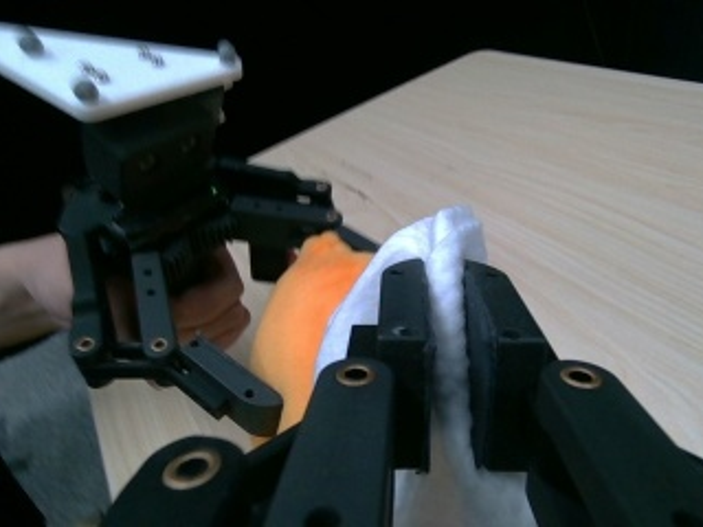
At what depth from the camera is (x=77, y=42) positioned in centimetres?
18.1

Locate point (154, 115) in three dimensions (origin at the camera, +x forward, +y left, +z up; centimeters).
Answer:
(19.0, 7.5, 5.7)

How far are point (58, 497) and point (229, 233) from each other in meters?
1.191

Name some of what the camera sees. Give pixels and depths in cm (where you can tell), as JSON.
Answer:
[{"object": "wipe", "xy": [444, 297], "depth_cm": 9.7}, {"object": "plush", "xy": [302, 297]}]

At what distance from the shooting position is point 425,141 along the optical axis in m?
0.498

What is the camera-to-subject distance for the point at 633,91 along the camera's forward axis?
0.467 metres

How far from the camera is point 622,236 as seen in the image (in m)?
0.314

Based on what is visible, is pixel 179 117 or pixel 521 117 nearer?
pixel 179 117

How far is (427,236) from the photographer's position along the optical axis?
0.402ft

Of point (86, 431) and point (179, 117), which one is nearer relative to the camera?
point (179, 117)

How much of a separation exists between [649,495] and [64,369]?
1.659 m

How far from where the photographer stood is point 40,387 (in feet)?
4.613

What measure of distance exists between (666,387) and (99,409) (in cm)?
33.7

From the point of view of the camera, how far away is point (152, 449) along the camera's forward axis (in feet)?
0.942

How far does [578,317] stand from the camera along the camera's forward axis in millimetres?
273

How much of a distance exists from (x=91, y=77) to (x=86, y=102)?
1.3 centimetres

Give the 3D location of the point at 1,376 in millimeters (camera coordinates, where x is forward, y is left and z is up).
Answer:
(1496, 1029, -334)

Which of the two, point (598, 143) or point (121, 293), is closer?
point (121, 293)
